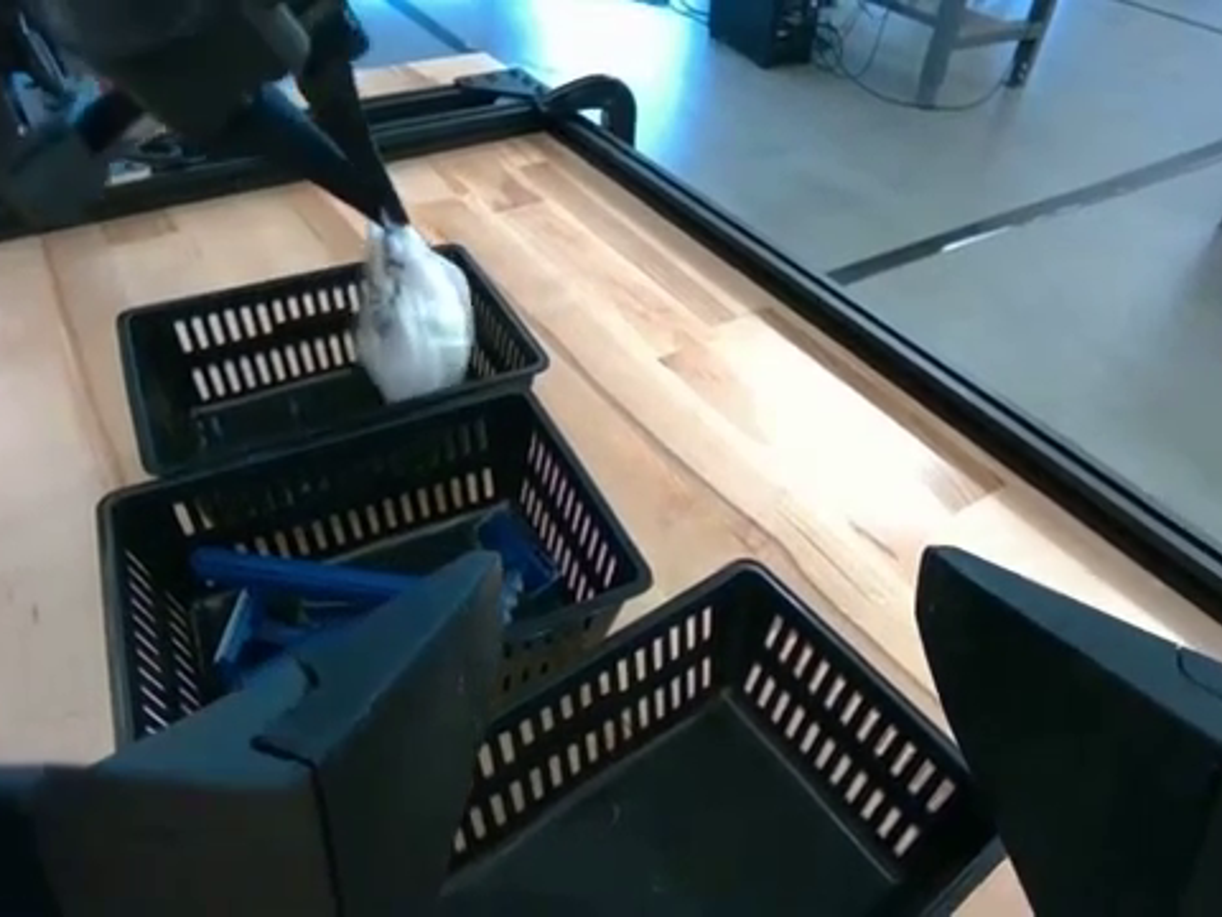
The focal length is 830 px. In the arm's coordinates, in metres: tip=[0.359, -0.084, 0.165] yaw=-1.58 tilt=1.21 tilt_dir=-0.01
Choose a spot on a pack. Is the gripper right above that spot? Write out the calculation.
Pack: at (418, 317)
Where the gripper would land: below the image
Offset right in the image ~ -0.106 m
Offset up in the image ~ 0.225 m
Image right, in the arm's axes = (cos(yaw), sin(yaw)) = (cos(-1.58), sin(-1.58)) = (-0.009, -1.000)
Image up, in the arm's axes = (-sin(yaw), cos(yaw)) = (1.000, -0.009)
Move = offset right * image right + offset up * image up = -0.106 * (-0.009, -1.000) + 0.225 * (1.000, -0.009) = (0.226, 0.104) m
New position = tip + move = (0.359, -0.084) + (0.226, 0.104) = (0.585, 0.020) m
Distance to move = sqrt(0.226**2 + 0.104**2) = 0.249 m
Lined up (within 0.02 m)? 0.249 >= 0.02, so no
